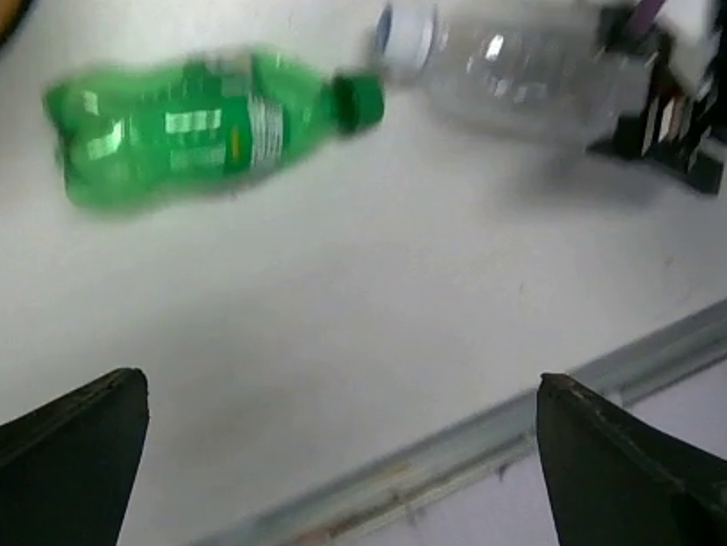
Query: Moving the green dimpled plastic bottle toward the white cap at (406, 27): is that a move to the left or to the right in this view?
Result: Right
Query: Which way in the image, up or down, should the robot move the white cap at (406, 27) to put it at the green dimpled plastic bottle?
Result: Down
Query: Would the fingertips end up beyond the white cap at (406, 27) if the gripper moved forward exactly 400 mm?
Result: Yes
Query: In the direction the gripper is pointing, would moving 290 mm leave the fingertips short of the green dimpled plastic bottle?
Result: No
